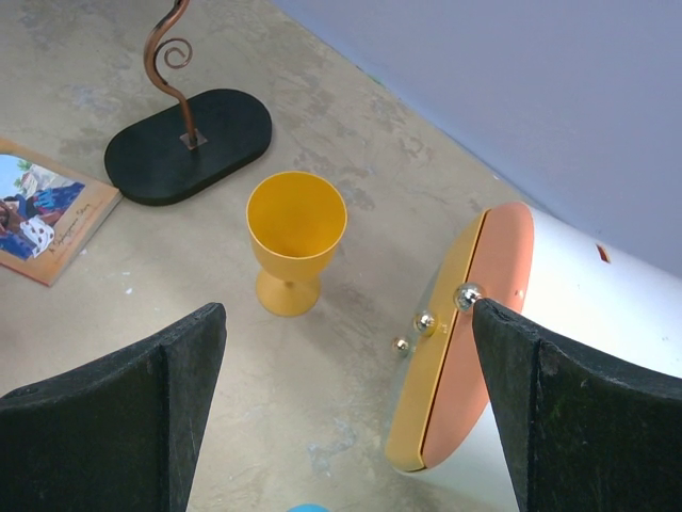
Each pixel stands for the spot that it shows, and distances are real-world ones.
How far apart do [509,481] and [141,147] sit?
519 mm

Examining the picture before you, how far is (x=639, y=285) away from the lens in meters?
0.275

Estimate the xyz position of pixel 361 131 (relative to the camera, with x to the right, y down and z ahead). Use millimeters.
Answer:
(20, -190, 613)

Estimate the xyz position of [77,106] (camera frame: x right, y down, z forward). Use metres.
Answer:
(-0.356, -0.204, 0.543)

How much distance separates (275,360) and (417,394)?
185mm

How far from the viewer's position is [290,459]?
1.369 ft

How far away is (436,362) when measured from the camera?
1.030 ft

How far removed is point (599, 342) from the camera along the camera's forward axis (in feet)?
0.806

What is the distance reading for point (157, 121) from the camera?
20.98 inches

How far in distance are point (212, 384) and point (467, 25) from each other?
0.564 m

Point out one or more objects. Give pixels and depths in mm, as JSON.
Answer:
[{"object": "yellow cup", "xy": [296, 240], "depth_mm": 425}]

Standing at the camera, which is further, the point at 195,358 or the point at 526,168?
the point at 526,168

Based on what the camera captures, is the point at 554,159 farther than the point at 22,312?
Yes

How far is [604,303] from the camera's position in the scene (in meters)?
0.258

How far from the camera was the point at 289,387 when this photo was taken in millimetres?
446

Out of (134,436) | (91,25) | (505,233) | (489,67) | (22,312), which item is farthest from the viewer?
(91,25)

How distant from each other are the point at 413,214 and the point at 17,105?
530mm

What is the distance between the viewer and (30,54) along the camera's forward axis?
56.4 centimetres
